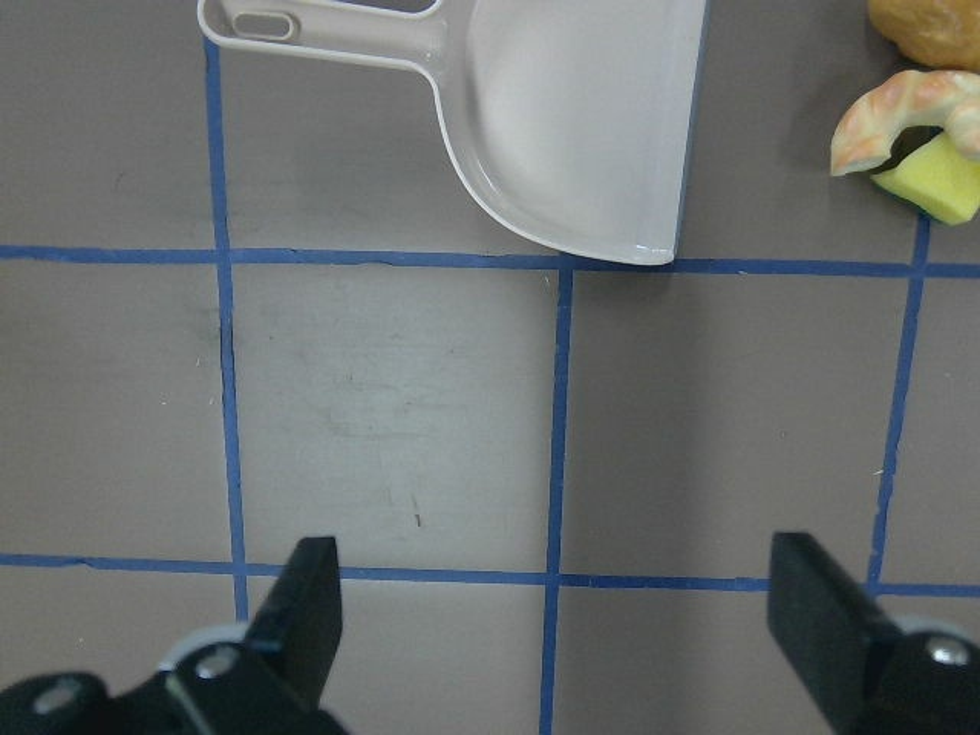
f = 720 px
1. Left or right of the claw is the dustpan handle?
left
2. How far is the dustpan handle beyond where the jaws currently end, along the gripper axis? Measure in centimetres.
27.0
